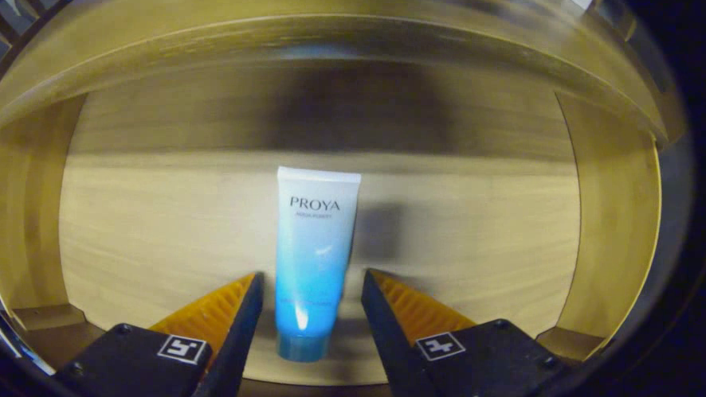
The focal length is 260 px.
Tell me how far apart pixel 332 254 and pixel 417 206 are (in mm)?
56

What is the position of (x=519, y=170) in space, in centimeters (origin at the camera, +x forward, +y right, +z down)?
(14.9, 11.7, -1.8)

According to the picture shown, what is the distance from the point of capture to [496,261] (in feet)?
0.470

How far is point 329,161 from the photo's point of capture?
0.136 meters

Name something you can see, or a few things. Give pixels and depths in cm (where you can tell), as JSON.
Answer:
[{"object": "open drawer", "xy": [35, 223]}, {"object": "blue tube", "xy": [312, 262], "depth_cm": 11.6}]

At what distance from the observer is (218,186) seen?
13.1 cm

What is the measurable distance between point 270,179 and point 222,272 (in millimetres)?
69

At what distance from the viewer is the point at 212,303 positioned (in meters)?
0.092

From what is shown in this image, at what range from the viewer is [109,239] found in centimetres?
11.9

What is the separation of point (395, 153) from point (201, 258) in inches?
5.20

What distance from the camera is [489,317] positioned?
141 millimetres

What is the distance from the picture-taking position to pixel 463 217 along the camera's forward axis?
0.143 m

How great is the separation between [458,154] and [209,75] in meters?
0.173

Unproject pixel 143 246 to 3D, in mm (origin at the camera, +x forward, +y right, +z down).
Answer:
(123, -134, 40)

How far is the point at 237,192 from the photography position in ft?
0.434
